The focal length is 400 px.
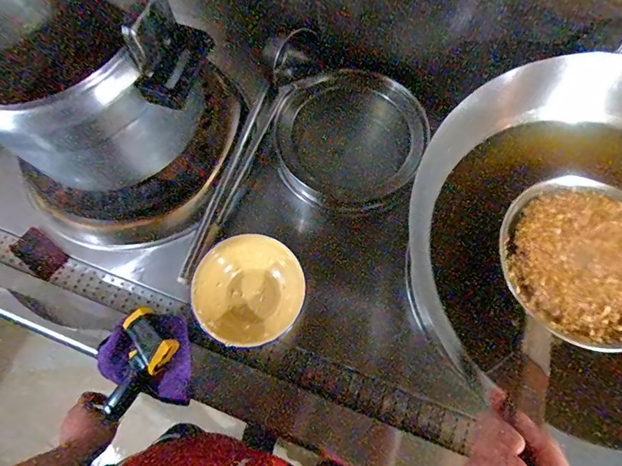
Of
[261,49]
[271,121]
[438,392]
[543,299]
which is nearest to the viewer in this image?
[543,299]

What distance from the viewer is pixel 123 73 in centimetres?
51.2

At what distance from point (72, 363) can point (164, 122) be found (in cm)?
47.4

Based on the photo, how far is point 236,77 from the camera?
2.360 feet

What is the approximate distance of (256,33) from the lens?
71.2cm

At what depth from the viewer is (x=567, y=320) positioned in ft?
1.727

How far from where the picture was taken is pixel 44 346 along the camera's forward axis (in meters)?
0.713

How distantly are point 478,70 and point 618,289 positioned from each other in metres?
0.499

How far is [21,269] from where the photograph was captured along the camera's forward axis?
2.451 feet

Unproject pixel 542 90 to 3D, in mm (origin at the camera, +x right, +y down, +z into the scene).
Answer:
(357, -220, 610)

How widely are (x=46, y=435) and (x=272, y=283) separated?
0.470m

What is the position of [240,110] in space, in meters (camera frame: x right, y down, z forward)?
(-0.137, -0.236, 0.763)

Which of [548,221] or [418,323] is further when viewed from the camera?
[418,323]

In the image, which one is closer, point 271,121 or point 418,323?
point 418,323

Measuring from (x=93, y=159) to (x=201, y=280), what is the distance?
25.4 centimetres

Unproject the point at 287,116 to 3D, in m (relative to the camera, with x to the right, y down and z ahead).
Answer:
(-0.049, -0.243, 0.823)

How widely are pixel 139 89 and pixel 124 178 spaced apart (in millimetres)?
182

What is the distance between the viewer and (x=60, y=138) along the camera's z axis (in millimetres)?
544

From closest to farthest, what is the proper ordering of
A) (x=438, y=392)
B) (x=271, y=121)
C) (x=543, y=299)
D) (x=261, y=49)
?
(x=543, y=299) → (x=438, y=392) → (x=261, y=49) → (x=271, y=121)

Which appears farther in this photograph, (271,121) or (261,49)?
(271,121)

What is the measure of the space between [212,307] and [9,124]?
0.392m

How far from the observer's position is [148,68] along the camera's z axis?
544 mm

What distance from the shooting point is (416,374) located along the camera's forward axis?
67.8 cm
